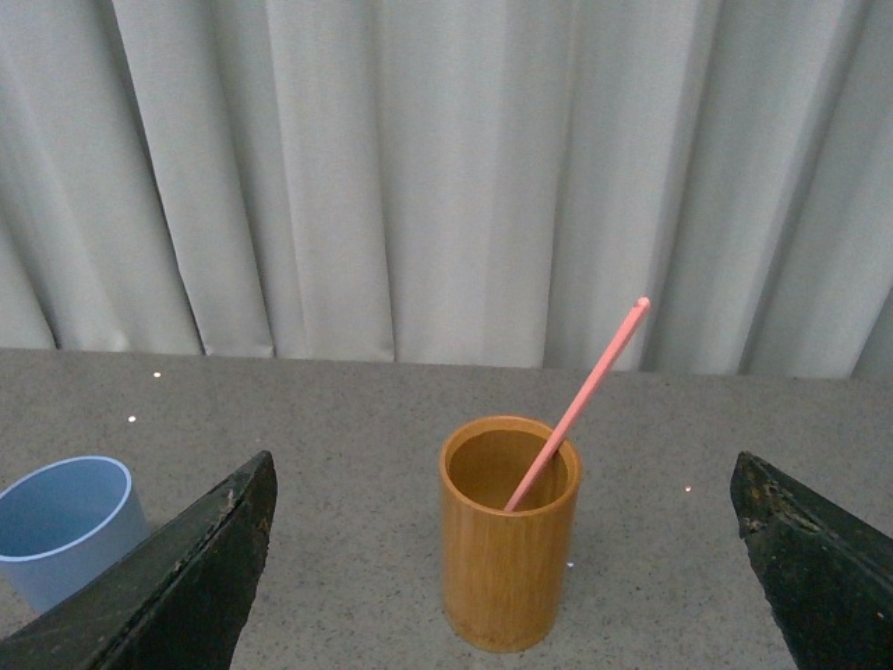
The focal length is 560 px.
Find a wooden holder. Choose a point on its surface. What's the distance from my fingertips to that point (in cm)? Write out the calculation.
Where the fingertips would meet: pixel (490, 466), depth ≈ 10.0 cm
Wooden holder: pixel (504, 557), depth ≈ 29.7 cm
Forward = object depth - fingertip depth = 29.7 - 10.0 = 19.7 cm
Right of the fingertips ≈ 2.3 cm
Down from the fingertips ≈ 9.3 cm
Straight-line distance = sqrt(forward^2 + right^2 + down^2) = sqrt(19.7^2 + 2.3^2 + 9.3^2) = 21.9 cm
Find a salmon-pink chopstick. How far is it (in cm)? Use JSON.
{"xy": [643, 303], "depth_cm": 29.3}
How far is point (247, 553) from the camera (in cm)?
8.7
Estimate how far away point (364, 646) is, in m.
0.351
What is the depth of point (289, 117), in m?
0.482
